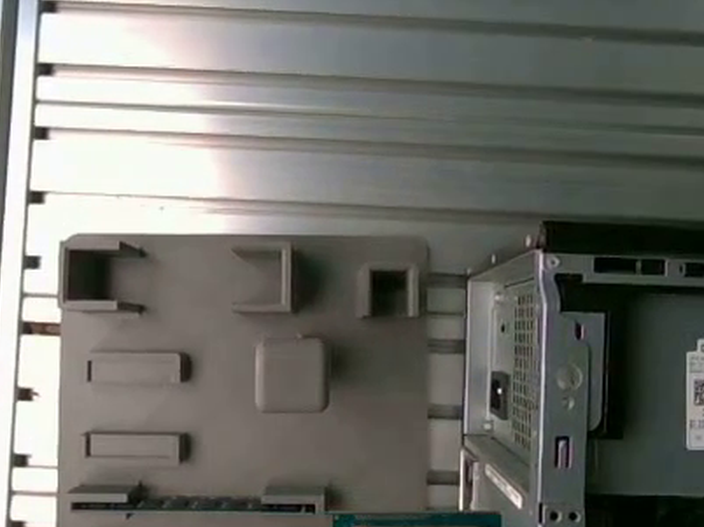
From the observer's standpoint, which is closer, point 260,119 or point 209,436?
point 209,436

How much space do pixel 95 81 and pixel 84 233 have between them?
0.106 m

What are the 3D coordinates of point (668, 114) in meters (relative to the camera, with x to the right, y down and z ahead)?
(0.199, -0.093, 0.433)

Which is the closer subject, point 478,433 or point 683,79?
point 478,433

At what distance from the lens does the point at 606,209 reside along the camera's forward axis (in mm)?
427

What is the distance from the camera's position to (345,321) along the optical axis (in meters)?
0.413

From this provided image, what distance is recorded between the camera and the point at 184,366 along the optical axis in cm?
40.7

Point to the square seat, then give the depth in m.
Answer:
[289,375], 0.272 m

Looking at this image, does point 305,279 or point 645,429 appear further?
point 305,279

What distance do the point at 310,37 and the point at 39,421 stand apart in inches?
11.30

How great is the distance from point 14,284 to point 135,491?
145 mm

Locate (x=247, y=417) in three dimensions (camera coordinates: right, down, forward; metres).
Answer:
(-0.062, 0.092, 0.408)

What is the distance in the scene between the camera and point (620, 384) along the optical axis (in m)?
0.255

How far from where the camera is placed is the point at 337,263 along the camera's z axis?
0.417m

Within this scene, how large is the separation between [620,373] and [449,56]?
25.2cm

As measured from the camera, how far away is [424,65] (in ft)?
1.432

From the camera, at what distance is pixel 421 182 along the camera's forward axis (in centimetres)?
42.9

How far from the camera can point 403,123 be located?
43.3cm
